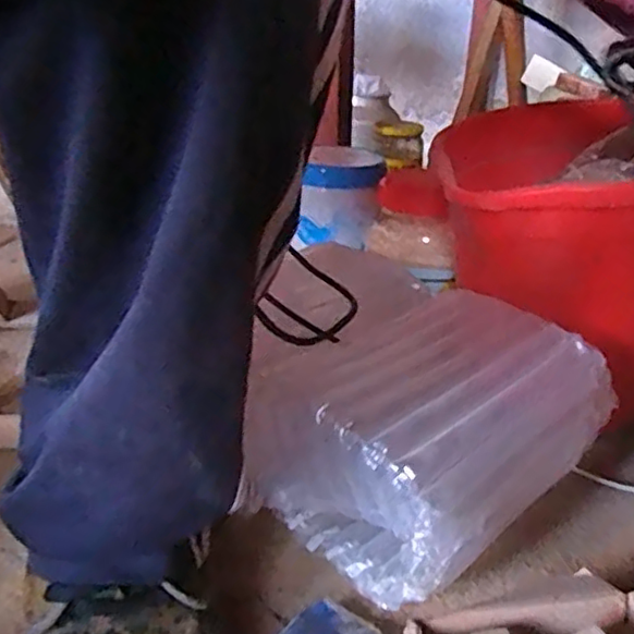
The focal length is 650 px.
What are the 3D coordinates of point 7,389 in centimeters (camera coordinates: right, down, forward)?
(-30.3, 7.6, 69.6)

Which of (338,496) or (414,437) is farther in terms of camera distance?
(338,496)

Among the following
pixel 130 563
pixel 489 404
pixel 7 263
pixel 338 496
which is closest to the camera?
pixel 130 563

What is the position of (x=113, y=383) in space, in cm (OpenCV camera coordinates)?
(-8.5, 3.0, 29.3)

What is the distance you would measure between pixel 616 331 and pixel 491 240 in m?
0.14

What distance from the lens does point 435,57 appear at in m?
1.54

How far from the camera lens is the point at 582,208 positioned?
476mm

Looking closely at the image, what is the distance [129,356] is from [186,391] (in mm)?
27

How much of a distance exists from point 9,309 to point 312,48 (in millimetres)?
636

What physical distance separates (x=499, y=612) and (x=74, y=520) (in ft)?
0.75

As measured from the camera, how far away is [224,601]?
43.3cm

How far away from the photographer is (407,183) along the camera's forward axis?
74.1cm

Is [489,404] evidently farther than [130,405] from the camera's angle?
Yes

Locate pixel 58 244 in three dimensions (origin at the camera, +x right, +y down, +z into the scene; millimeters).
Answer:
(-112, -31, 313)

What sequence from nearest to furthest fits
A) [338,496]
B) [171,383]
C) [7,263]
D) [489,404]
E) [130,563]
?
[171,383], [130,563], [489,404], [338,496], [7,263]

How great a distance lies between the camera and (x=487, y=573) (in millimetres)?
462

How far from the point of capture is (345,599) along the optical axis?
1.459 feet

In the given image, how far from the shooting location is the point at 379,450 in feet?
1.27

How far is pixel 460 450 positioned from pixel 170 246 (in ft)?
0.71

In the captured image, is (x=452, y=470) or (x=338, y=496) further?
(x=338, y=496)

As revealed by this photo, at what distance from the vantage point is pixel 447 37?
4.970 feet

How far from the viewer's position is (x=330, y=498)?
48.2 centimetres

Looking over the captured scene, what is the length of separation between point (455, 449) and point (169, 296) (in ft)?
0.67
